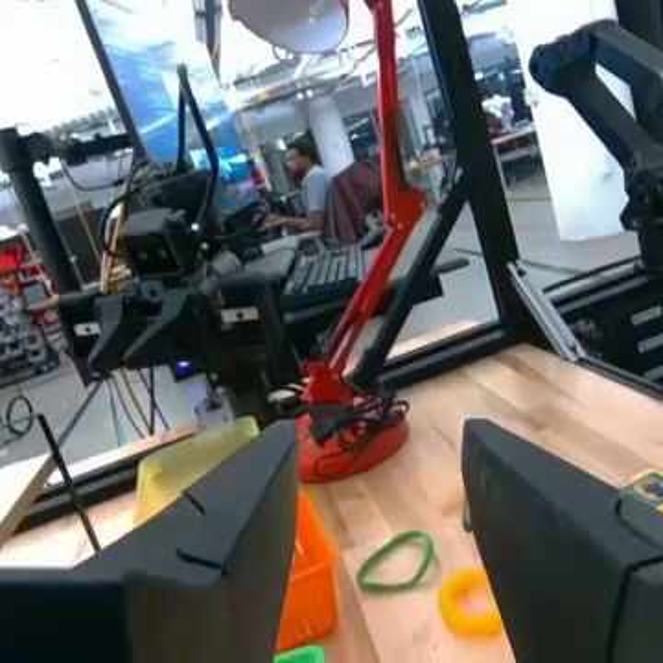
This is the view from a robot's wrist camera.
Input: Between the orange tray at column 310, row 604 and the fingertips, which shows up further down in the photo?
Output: the orange tray at column 310, row 604
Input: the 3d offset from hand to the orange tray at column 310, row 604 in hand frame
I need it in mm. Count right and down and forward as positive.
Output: [-23, +236, +203]
